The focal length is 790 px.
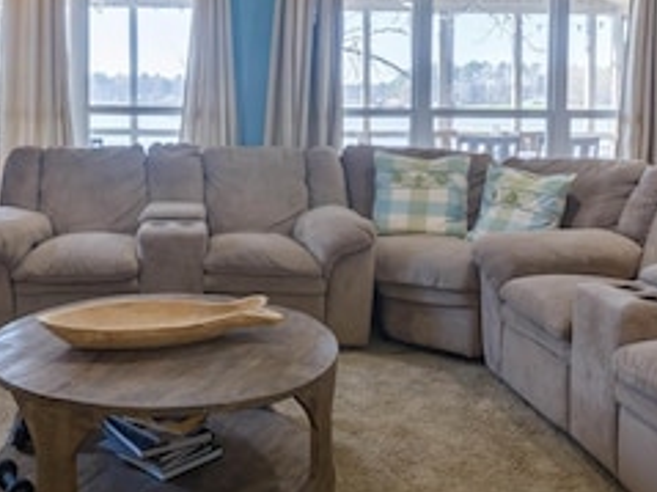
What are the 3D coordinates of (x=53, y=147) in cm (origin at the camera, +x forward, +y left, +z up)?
(471, 171, 62)

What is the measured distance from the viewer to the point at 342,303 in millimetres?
4068

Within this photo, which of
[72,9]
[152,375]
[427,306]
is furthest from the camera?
[72,9]

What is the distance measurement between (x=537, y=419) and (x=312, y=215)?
154 centimetres

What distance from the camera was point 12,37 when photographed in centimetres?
462

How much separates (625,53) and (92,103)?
11.6 ft

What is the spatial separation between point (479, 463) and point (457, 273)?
3.87 ft

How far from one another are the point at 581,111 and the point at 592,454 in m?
3.07

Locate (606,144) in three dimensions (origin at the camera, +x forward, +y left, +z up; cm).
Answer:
(554, -187, 72)

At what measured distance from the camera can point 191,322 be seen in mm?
2534

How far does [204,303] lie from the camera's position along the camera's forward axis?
9.52 feet

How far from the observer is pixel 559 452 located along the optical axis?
3094mm

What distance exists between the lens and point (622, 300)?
9.23 ft

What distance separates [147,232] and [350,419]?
4.58 ft

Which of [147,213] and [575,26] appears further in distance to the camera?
[575,26]

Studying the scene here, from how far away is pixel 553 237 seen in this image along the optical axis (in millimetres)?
3818

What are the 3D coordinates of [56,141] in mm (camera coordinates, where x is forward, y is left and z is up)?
(4807, 1734, 667)

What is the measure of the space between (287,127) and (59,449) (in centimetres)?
322

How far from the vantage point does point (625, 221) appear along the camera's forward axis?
4.04 metres

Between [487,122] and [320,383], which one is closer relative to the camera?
[320,383]

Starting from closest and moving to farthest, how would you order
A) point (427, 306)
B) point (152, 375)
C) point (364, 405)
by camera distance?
point (152, 375) < point (364, 405) < point (427, 306)

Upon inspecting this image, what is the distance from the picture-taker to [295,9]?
4854 millimetres

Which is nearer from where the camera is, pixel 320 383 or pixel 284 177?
pixel 320 383
